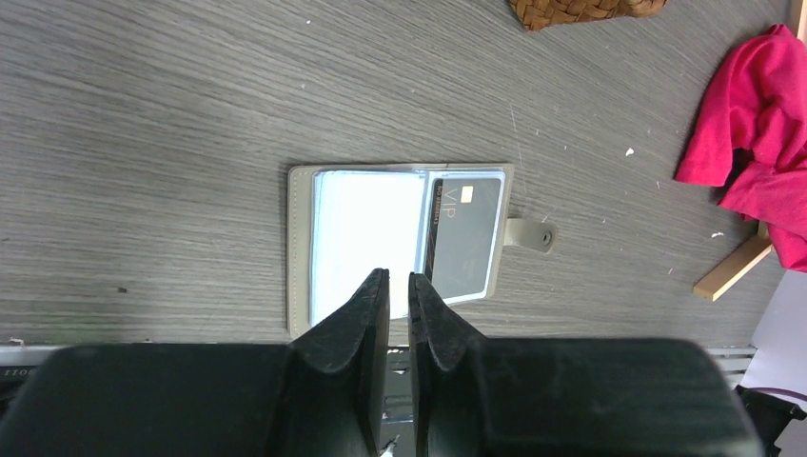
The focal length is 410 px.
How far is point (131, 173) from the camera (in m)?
0.185
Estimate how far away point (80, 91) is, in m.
0.167
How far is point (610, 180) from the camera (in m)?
0.353
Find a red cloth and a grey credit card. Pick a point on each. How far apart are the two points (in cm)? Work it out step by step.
Red cloth: at (752, 119), depth ~ 38.0 cm
Grey credit card: at (463, 214), depth ~ 27.7 cm
Gap across the image ~ 30.0 cm
Depth gap = 38.0 - 27.7 = 10.3 cm
Distance = sqrt(gap across the image**2 + depth gap**2) = sqrt(30.0**2 + 10.3**2) = 31.7 cm
